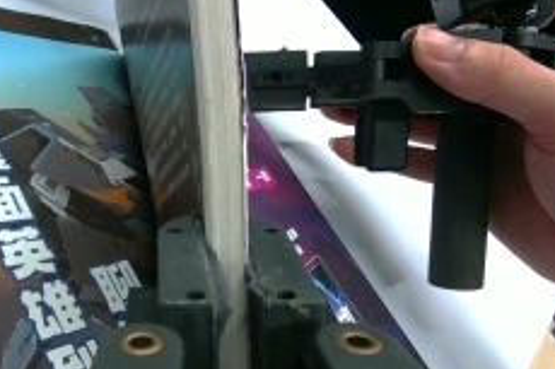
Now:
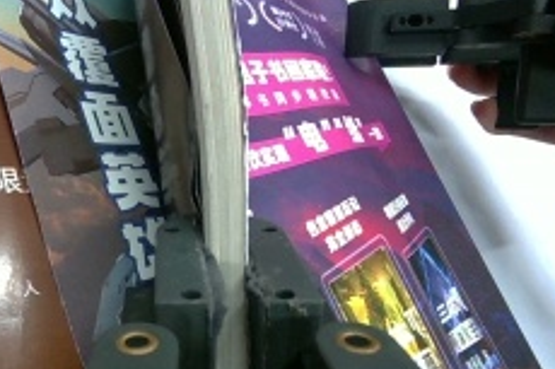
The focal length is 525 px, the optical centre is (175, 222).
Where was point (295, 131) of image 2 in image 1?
hidden
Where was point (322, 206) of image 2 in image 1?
hidden
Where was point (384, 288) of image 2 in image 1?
hidden
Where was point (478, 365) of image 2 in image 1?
out of view
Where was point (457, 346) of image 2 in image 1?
out of view
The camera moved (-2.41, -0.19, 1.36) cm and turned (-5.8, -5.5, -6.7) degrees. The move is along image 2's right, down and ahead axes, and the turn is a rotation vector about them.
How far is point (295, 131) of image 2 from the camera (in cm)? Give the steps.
Match in image 1: hidden, so can't triangulate
Depth by eye ≈ 18.3 cm
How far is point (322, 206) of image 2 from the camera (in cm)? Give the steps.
Match in image 1: hidden, so can't triangulate
Depth by eye ≈ 17.4 cm
